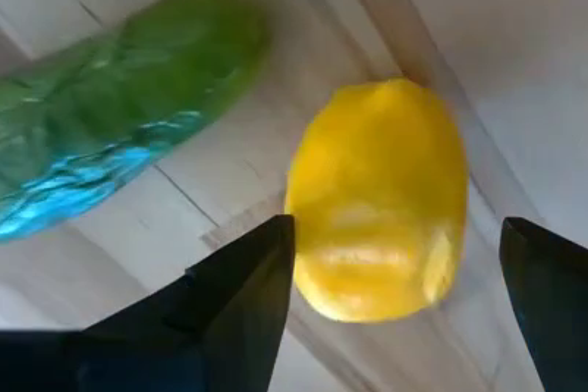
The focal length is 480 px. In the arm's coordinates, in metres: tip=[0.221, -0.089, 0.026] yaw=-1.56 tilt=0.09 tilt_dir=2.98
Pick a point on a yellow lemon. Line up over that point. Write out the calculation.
Yellow lemon: pixel (379, 200)
Spot straight below the gripper: (407, 239)
Gap right in the image: about -0.007 m
Gap up in the image: about 0.012 m
Image right, in the arm's axes = (cos(yaw), sin(yaw)) = (cos(-1.56), sin(-1.56)) = (0.011, -1.000)
Image up, in the arm's axes = (-sin(yaw), cos(yaw)) = (1.000, 0.011)
Move = gap right * image right + gap up * image up = -0.007 * (0.011, -1.000) + 0.012 * (1.000, 0.011) = (0.012, 0.007) m
New position = tip + move = (0.221, -0.089) + (0.012, 0.007) = (0.233, -0.082) m
Distance to move = sqrt(0.012^2 + 0.007^2) = 0.014 m
Lined up to begin with (within 0.02 m)? 0.014 < 0.02, so yes
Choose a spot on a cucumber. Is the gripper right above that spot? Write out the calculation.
Cucumber: pixel (60, 122)
Spot straight below the gripper: (407, 239)
Gap right in the image: about -0.079 m
Gap up in the image: about 0.027 m
Image right, in the arm's axes = (cos(yaw), sin(yaw)) = (cos(-1.56), sin(-1.56)) = (0.011, -1.000)
Image up, in the arm's axes = (-sin(yaw), cos(yaw)) = (1.000, 0.011)
Move = gap right * image right + gap up * image up = -0.079 * (0.011, -1.000) + 0.027 * (1.000, 0.011) = (0.026, 0.079) m
New position = tip + move = (0.221, -0.089) + (0.026, 0.079) = (0.247, -0.010) m
Distance to move = sqrt(0.026^2 + 0.079^2) = 0.083 m
Lined up (within 0.02 m)? 0.083 >= 0.02, so no
